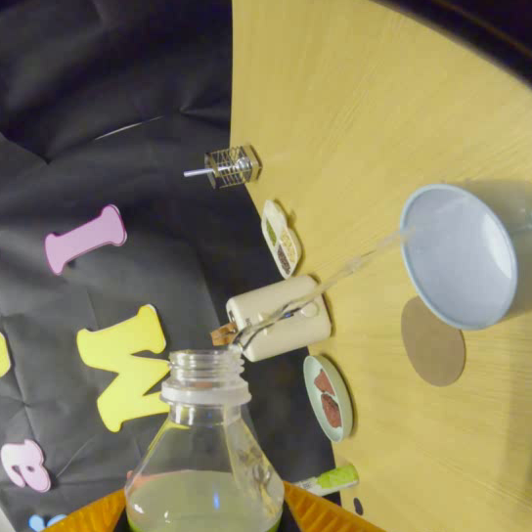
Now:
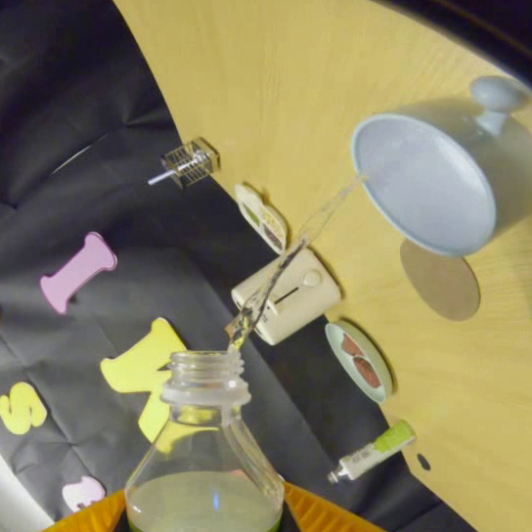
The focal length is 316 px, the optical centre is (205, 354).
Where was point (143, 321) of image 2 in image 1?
[132, 303]
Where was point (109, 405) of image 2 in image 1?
[73, 375]
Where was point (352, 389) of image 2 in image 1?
[311, 423]
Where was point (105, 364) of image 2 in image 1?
[82, 334]
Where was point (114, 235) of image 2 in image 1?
[131, 213]
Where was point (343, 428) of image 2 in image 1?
[292, 457]
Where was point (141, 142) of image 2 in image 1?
[188, 132]
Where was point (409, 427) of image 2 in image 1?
[354, 471]
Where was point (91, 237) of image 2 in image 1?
[109, 209]
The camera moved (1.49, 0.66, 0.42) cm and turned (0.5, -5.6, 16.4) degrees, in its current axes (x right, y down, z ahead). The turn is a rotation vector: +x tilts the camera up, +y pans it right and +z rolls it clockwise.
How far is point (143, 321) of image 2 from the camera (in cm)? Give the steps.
Match in image 1: (132, 303)
Lens distortion: too large to triangulate
Depth ~ 88.7 cm
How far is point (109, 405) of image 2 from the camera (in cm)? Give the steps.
Match in image 1: (73, 375)
Lens distortion: too large to triangulate
Depth ~ 95.6 cm
